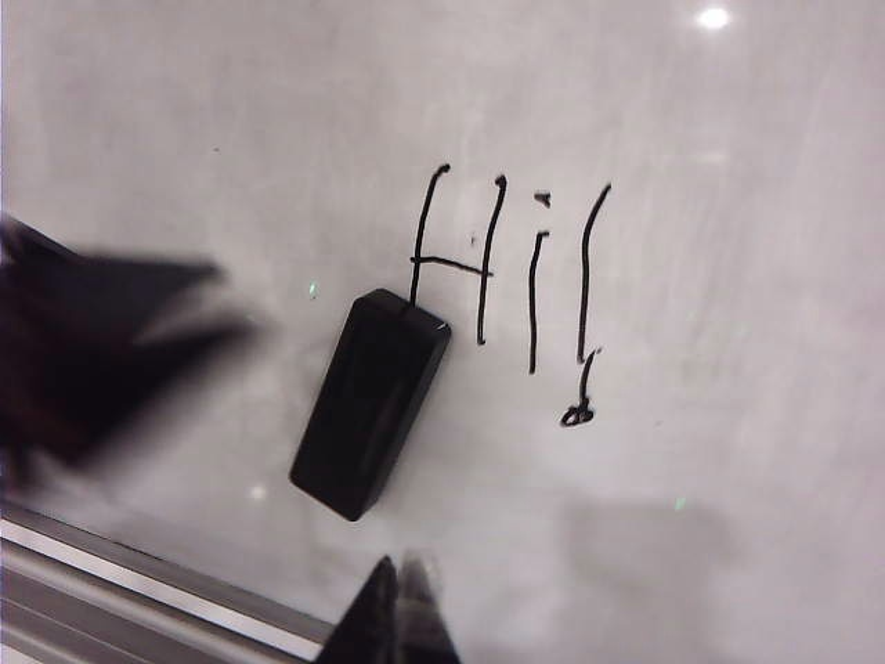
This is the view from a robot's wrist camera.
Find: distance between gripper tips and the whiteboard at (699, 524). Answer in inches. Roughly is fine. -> Distance is 10 in.
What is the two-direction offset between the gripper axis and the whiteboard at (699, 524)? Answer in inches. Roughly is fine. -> It's 5 in right and 6 in down in the gripper's frame.
